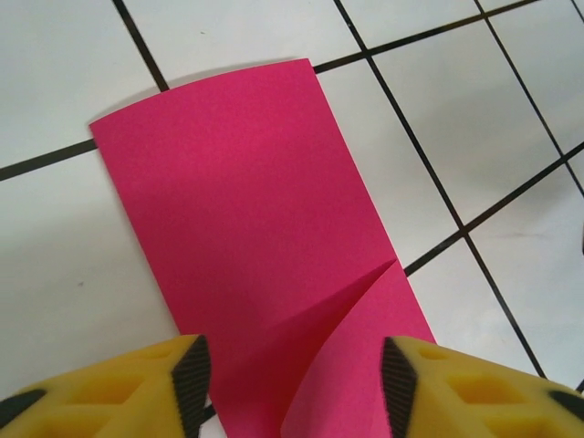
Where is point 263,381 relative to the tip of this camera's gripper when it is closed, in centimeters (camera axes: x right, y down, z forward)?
(-1.1, 2.3, 3.4)

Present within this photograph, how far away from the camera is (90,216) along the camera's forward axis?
120 mm

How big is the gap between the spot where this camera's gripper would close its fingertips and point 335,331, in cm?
5.1

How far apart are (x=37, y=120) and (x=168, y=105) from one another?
0.043 m

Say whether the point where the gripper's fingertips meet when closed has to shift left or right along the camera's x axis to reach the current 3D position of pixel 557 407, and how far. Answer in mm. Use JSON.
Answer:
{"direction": "right", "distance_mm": 42}

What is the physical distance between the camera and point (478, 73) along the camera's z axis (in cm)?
20.5

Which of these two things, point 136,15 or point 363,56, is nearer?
point 136,15

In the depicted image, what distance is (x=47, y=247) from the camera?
114 millimetres

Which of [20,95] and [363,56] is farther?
[363,56]

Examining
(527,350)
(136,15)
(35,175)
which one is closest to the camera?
(35,175)

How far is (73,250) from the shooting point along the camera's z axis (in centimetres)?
11.6

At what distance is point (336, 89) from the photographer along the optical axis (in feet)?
0.547

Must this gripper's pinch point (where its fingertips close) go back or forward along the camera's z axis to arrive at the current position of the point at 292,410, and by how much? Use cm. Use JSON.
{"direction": "forward", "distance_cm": 3.6}

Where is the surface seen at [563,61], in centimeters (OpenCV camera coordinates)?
(18.2, -10.6, 23.8)

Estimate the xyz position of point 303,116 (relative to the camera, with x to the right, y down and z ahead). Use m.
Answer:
(0.006, -0.046, 0.157)

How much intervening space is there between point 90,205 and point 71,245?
14 mm

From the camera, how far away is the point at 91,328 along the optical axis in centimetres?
11.4

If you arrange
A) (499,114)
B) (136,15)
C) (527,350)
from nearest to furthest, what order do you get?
(136,15) → (527,350) → (499,114)

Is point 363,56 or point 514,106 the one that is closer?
point 363,56

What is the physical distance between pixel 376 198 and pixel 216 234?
0.241 feet

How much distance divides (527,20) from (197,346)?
28.1 centimetres

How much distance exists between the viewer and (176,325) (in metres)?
0.122

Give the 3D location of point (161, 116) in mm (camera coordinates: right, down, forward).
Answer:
(-48, -39, 135)

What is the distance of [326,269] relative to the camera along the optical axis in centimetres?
14.6

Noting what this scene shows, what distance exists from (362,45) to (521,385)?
16.4 cm

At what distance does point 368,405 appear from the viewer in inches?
5.50
